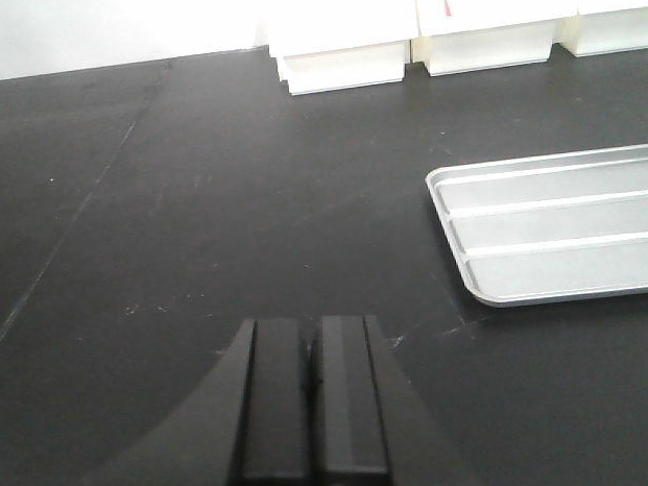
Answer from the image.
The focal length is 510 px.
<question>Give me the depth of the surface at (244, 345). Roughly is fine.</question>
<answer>I'd say 4 inches.</answer>
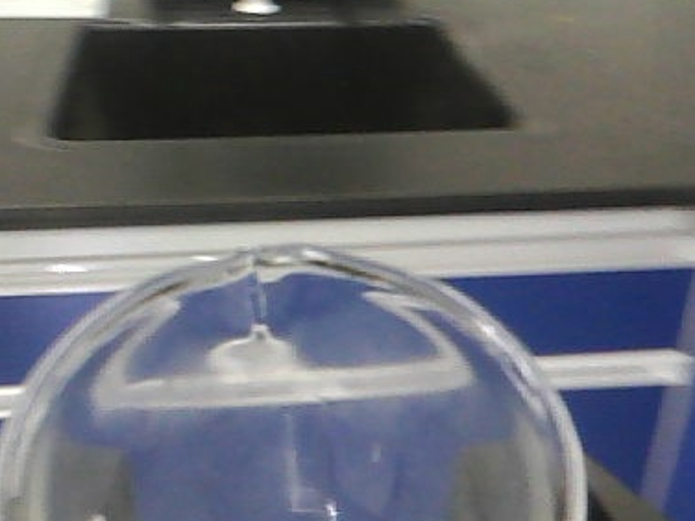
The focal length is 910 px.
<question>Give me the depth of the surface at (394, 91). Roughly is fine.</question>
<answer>I'd say 56 inches.</answer>
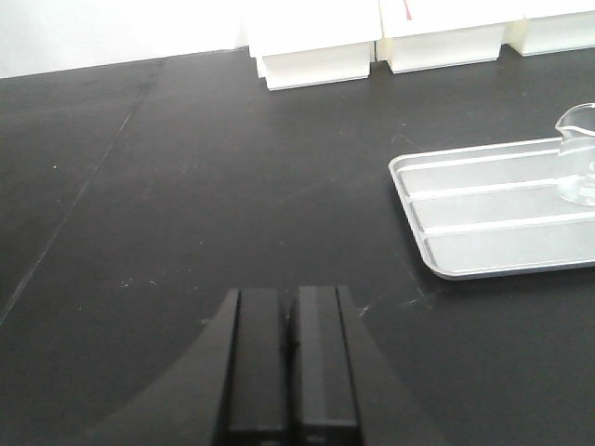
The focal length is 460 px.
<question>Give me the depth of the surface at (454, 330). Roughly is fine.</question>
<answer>I'd say 10 inches.</answer>
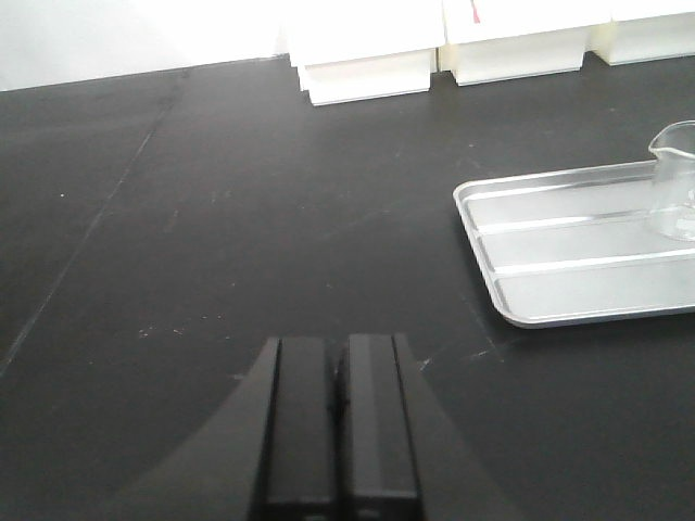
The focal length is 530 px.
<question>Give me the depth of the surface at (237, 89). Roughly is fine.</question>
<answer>I'd say 26 inches.</answer>
